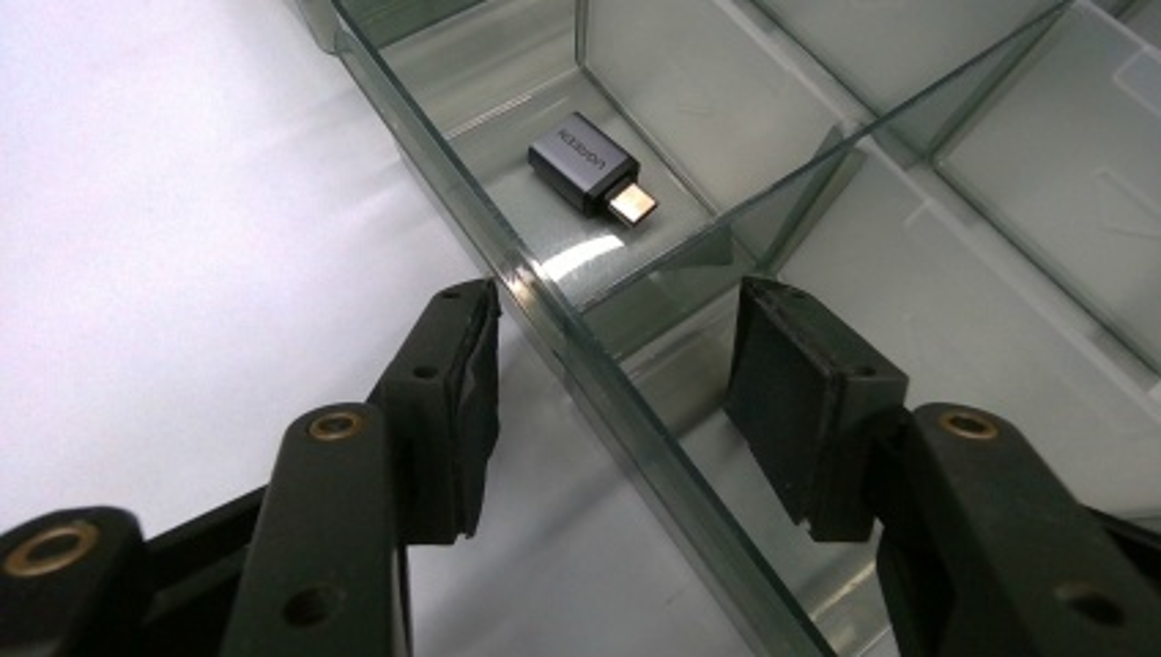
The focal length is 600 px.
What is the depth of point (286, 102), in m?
0.132
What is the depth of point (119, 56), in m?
0.134
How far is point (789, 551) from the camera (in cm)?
10.0
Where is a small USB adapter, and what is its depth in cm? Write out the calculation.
Position in the image: (579, 157)
Endpoints: (552, 131), (641, 220)
Size in pixels = √((641 - 552)² + (220 - 131)²) = 126 px
Actual size ≈ 2.6 cm
Distance from the camera = focal length · actual size / size in pixels = 600 · 2.6 / 126 = 12.4 cm
